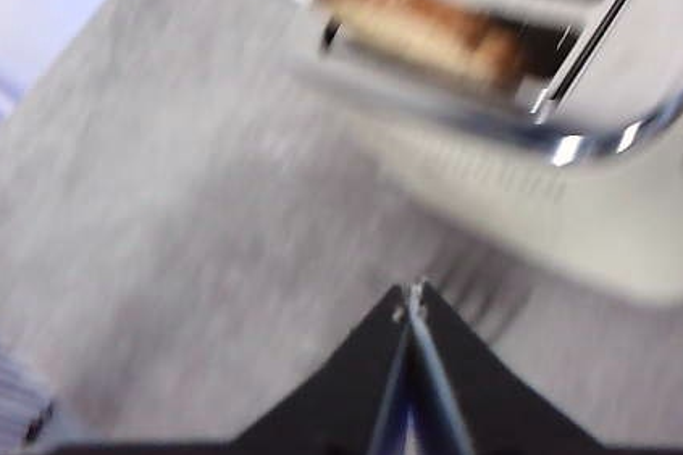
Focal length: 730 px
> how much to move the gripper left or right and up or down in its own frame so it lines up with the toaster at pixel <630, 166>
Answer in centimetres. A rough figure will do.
right 9 centimetres / down 4 centimetres
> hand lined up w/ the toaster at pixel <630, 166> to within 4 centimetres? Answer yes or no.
no
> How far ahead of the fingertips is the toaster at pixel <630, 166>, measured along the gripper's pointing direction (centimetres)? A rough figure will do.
17 centimetres
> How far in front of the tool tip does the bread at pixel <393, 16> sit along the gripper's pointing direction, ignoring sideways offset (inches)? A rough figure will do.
10 inches
